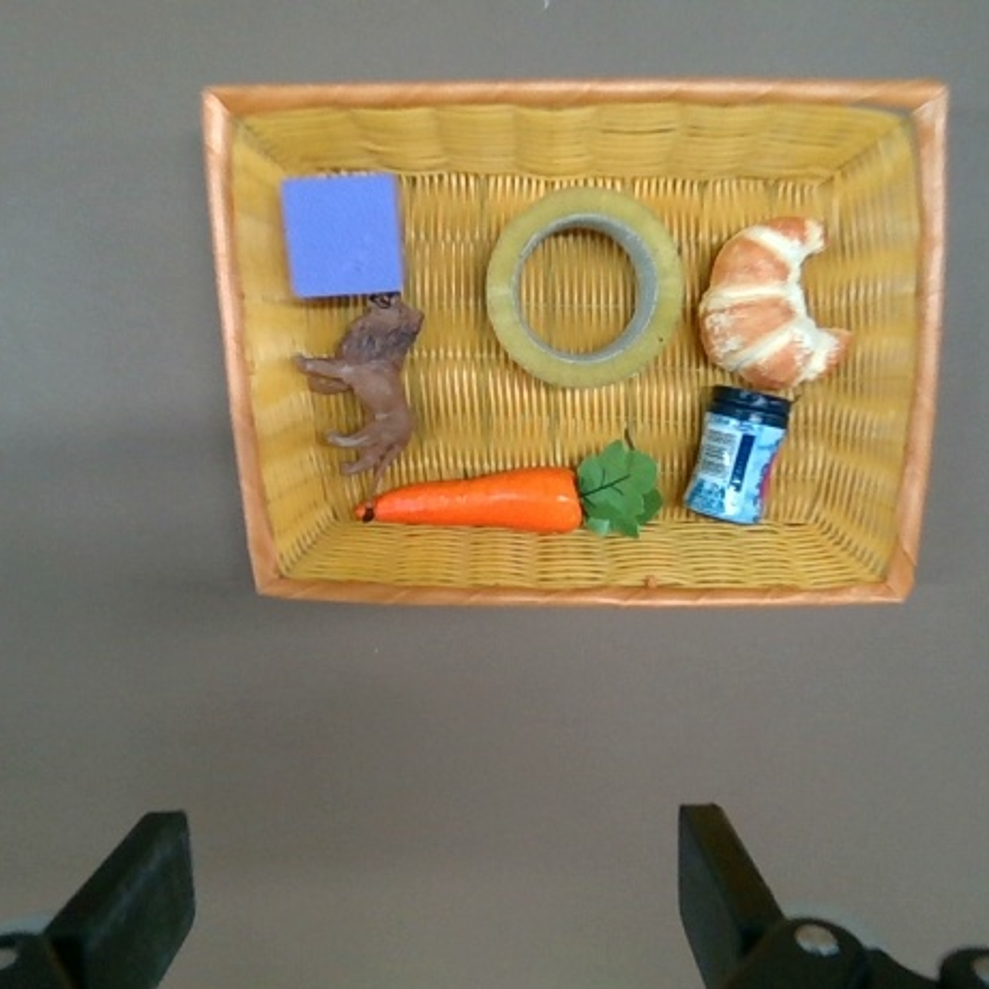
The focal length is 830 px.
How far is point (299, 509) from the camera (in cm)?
51.1
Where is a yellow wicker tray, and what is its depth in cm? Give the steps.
Pixel: (717, 155)
Edge pixels: (224, 342), (938, 342)
Span in pixels = 938 - 224 = 714 px
Real span ≈ 39.2 cm
Depth = focal length · real span / span in pixels = 830 · 39.2 / 714 = 45.6 cm
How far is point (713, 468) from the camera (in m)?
0.50
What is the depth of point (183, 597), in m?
0.56
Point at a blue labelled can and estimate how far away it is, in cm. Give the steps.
Pixel: (747, 423)
Edge pixels: (721, 517), (752, 394)
Span in pixels = √((752 - 721)² + (517 - 394)²) = 127 px
Real span ≈ 7.4 cm
Depth = focal length · real span / span in pixels = 830 · 7.4 / 127 = 48.4 cm
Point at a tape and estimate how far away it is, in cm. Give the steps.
Pixel: (608, 213)
Edge pixels: (584, 187), (584, 387)
Span in pixels = 387 - 187 = 200 px
Real span ≈ 11.4 cm
Depth = focal length · real span / span in pixels = 830 · 11.4 / 200 = 47.3 cm
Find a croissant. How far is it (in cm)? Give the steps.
Pixel: (760, 333)
Edge pixels: (748, 227), (789, 388)
Span in pixels = √((789 - 748)² + (388 - 227)²) = 166 px
Real span ≈ 9.5 cm
Depth = focal length · real span / span in pixels = 830 · 9.5 / 166 = 47.5 cm
